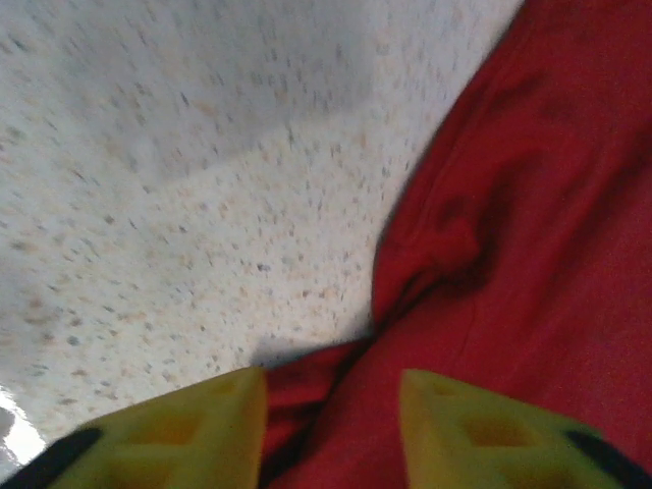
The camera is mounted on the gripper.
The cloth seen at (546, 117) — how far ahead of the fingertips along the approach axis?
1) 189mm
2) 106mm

1)

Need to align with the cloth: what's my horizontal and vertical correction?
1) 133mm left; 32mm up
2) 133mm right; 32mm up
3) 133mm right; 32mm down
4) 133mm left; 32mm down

2)

